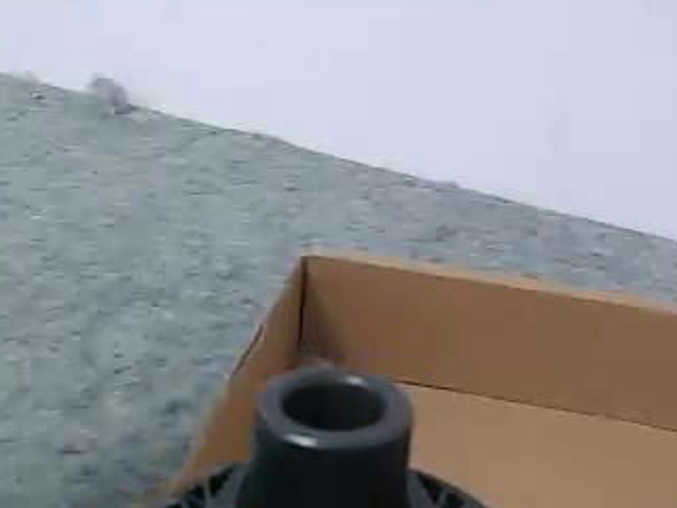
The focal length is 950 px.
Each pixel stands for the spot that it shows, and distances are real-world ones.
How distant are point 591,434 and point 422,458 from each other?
0.179 feet

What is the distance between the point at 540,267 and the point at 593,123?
0.250 feet

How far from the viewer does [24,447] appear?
0.870ft

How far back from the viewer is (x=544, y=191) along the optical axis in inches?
17.20

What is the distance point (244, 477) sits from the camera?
11.3 cm

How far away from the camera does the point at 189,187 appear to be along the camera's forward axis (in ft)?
1.413

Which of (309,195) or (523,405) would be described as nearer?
(523,405)

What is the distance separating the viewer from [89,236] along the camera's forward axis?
0.383 meters

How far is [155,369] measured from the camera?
0.303 metres

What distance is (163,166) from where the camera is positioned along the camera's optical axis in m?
0.452

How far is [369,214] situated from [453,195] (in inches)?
1.92

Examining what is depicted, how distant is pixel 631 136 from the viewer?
0.410m

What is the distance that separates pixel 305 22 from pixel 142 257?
0.154m

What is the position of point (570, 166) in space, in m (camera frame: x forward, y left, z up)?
(0.427, -0.105, 0.040)

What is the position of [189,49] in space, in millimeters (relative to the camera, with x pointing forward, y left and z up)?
(493, 75, 103)

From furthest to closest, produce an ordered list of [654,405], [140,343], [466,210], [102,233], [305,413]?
[466,210] > [102,233] > [140,343] > [654,405] > [305,413]

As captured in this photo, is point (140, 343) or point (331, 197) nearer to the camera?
point (140, 343)

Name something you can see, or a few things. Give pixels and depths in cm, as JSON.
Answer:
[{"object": "sleeve", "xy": [326, 439], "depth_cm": 10.0}]
